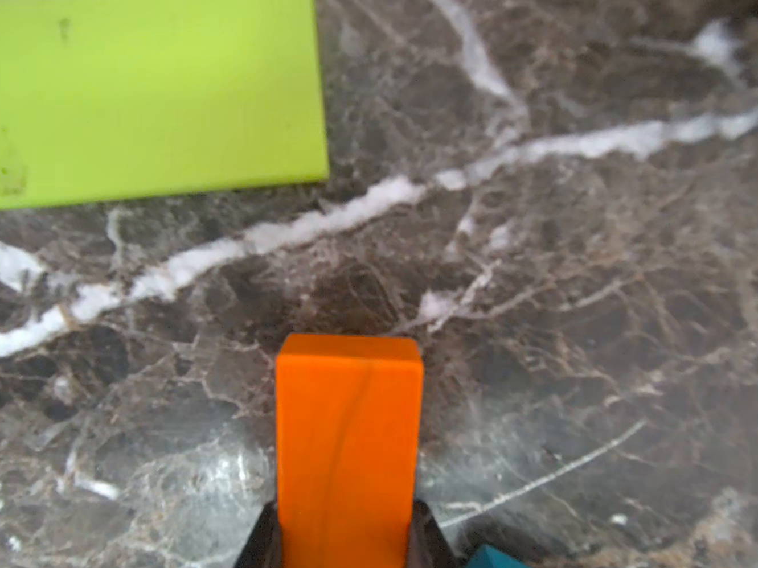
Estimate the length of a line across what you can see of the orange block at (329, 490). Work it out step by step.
Actual size ~ 2.7 cm
Opposite edges: (278, 490), (413, 490)
Size in the image = 413 - 278 = 135 px
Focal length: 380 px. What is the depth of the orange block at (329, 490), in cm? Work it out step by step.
Depth = focal length * actual size / size in the image = 380 * 2.7 / 135 = 7.6 cm
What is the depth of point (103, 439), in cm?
9.4
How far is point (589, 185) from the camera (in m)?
0.081
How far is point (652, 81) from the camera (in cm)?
7.6
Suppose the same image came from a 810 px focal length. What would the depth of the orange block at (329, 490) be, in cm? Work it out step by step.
Depth = focal length * actual size / size in the image = 810 * 2.7 / 135 = 16.2 cm
